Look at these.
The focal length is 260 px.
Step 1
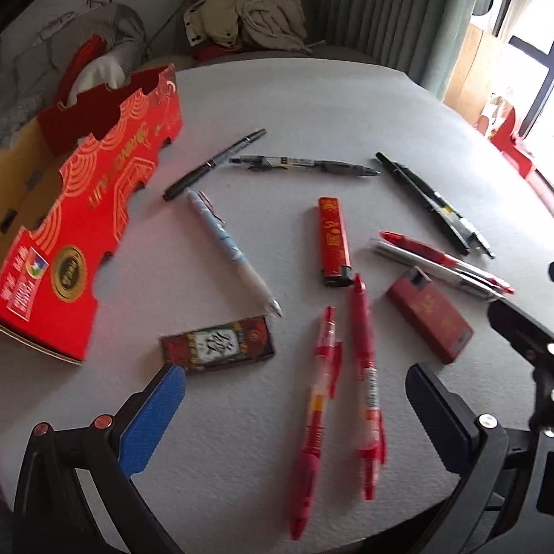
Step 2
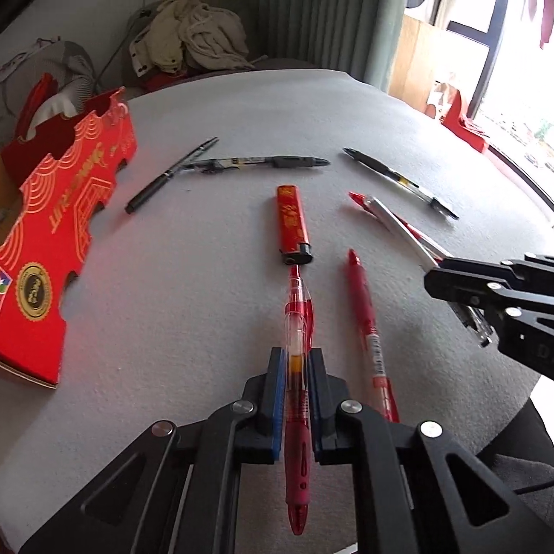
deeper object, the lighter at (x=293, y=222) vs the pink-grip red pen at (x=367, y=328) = The lighter.
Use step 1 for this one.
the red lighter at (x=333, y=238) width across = 20 mm.
